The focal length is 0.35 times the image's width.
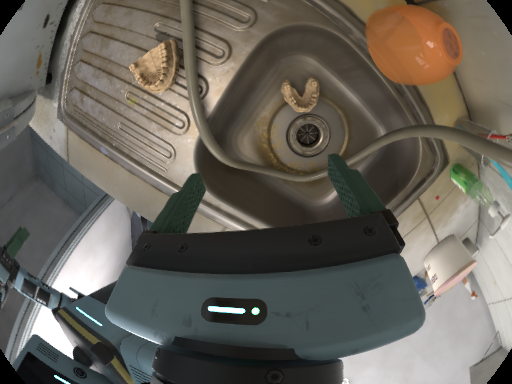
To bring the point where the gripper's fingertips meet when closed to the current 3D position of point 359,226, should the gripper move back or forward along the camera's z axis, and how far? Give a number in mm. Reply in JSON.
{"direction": "back", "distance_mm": 94}

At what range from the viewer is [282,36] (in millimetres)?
185

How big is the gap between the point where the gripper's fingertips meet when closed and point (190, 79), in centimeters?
16.1

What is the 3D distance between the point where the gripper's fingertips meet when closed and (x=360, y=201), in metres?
0.086

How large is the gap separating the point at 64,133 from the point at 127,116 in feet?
0.777

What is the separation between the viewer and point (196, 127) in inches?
9.73

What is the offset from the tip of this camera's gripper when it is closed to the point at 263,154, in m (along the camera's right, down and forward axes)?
(0.011, -0.067, 0.243)

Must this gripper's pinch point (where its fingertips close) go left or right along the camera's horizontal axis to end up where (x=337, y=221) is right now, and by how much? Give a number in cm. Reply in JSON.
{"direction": "right", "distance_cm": 2.4}

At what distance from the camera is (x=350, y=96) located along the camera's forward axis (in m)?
0.296

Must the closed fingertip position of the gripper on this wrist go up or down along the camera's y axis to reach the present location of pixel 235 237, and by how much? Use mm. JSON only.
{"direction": "down", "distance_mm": 33}

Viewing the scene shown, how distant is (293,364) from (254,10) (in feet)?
0.965

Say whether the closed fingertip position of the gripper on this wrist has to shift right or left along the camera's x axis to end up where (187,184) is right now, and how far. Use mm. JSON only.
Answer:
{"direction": "left", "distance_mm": 61}

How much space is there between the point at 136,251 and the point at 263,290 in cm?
6.1

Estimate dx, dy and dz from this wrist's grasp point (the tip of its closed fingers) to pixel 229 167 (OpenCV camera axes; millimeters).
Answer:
(-63, -36, 231)

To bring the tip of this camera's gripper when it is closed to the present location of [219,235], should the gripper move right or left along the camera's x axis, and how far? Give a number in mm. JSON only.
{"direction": "left", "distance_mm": 20}

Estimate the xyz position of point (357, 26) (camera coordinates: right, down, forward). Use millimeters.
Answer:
(134, -218, 138)

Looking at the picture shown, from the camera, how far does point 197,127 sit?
230 millimetres

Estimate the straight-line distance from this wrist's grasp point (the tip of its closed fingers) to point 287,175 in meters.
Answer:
0.262

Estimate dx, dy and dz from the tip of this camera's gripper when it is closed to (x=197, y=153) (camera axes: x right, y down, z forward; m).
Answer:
(-0.101, -0.046, 0.128)

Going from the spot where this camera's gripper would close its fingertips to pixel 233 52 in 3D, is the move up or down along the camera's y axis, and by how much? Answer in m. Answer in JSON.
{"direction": "up", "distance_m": 0.164}
